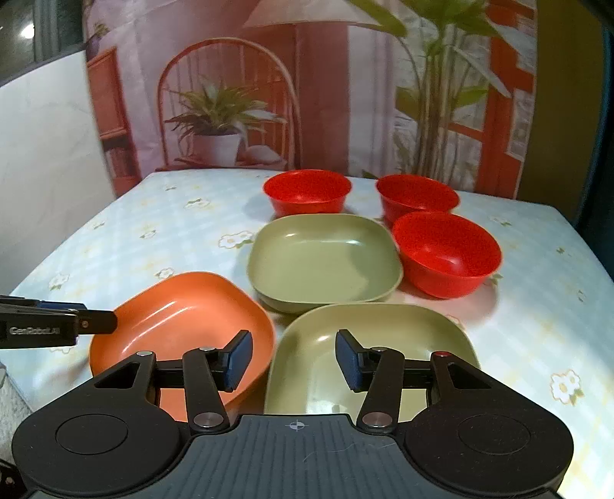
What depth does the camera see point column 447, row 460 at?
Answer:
0.040 meters.
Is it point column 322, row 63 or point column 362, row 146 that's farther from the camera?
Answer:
Point column 362, row 146.
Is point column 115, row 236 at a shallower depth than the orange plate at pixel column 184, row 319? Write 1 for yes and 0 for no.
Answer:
0
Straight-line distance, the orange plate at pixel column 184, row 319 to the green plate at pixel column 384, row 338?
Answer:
0.163 meters.
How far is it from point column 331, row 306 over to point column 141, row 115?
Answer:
0.801 meters.
